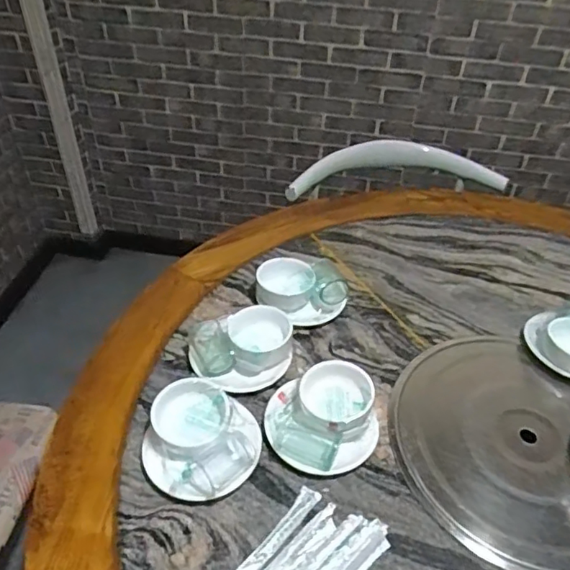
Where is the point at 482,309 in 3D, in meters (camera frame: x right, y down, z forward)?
(0.341, 0.043, 0.938)

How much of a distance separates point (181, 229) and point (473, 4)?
1.197m

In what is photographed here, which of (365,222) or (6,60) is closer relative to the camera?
(365,222)

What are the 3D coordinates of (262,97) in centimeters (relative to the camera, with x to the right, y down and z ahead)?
(-6.9, -56.9, 165.0)

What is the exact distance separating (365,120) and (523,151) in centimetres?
48.2

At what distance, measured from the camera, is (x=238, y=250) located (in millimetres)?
1028

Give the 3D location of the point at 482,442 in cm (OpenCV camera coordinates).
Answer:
(27.1, 21.7, 74.5)

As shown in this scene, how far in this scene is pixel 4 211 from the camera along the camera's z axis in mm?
1796

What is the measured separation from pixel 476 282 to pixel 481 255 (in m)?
0.086

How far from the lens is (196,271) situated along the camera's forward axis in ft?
3.232

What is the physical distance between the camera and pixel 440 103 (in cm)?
158.8

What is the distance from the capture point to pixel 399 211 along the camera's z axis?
1.146 m

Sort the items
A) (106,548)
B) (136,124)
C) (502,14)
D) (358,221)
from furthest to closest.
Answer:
(136,124)
(502,14)
(358,221)
(106,548)

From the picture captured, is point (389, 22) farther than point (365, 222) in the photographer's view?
Yes

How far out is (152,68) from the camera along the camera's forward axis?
166.3 centimetres

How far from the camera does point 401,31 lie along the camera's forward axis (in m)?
1.475

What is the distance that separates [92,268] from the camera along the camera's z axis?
6.713 feet

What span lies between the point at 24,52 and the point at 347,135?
0.978 metres

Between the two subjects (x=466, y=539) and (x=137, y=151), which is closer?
(x=466, y=539)

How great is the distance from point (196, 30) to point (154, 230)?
0.748 metres

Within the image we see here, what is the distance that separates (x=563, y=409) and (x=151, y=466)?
0.585m

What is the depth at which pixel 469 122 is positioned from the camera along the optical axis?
1.606 meters

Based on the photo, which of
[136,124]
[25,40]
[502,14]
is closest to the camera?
[502,14]
